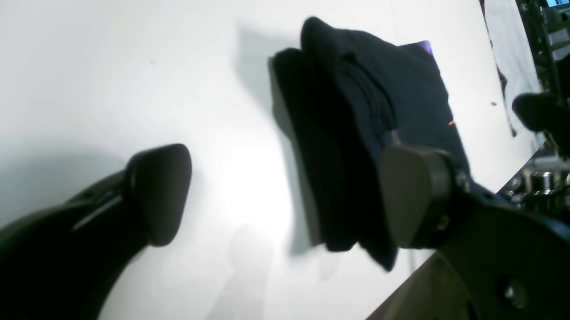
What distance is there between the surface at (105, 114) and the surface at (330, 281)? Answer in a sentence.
Going straight from the surface at (105, 114) to the surface at (330, 281) covers 19.9 cm.
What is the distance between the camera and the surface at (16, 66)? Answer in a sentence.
Looking through the camera, the surface at (16, 66) is about 11.4 cm away.
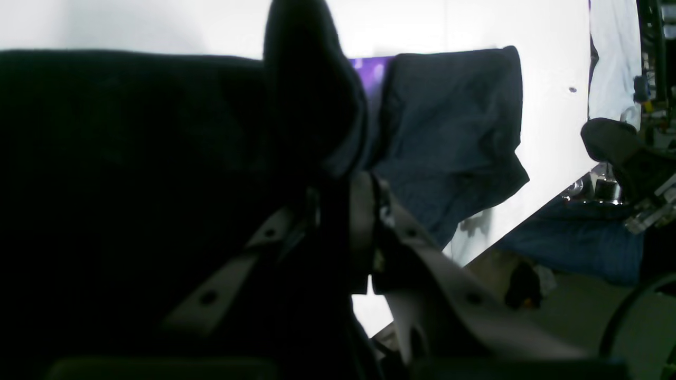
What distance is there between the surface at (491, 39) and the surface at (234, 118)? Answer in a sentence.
Going straight from the surface at (491, 39) to the surface at (234, 118) covers 27.9 cm.
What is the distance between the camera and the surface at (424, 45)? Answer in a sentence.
Looking through the camera, the surface at (424, 45) is about 22.9 cm away.
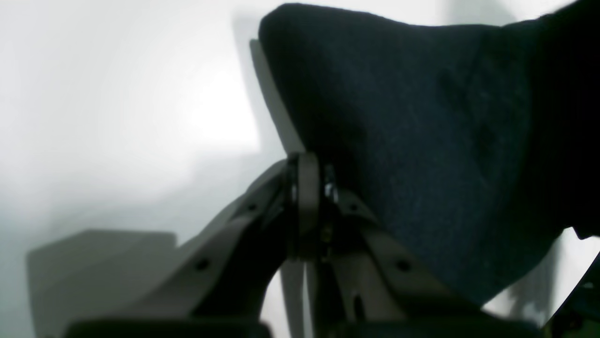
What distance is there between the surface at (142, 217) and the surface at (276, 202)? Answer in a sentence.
Going straight from the surface at (142, 217) to the surface at (276, 202) covers 5.8 cm.
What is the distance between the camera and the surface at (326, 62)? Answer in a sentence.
Looking through the camera, the surface at (326, 62) is about 10.6 cm away.
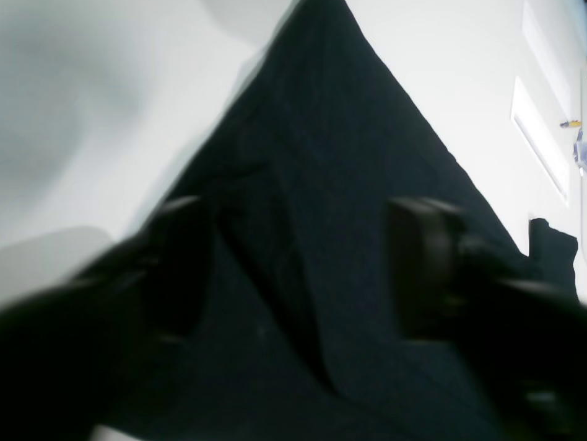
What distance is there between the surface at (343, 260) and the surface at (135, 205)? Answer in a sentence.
Going straight from the surface at (343, 260) to the surface at (135, 205) covers 13.5 cm.
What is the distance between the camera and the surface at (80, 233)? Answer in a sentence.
Looking through the camera, the surface at (80, 233) is about 15.2 cm away.
